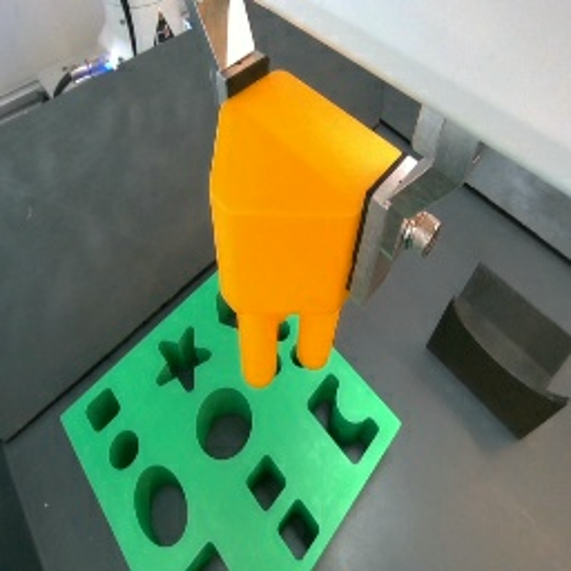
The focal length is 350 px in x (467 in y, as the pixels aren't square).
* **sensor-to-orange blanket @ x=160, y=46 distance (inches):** not in view
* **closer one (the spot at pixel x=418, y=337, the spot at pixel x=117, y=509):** spot at pixel x=117, y=509
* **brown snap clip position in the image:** not in this picture
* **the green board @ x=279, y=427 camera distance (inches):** 13.0
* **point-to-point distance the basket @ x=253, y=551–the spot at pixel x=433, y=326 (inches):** not found
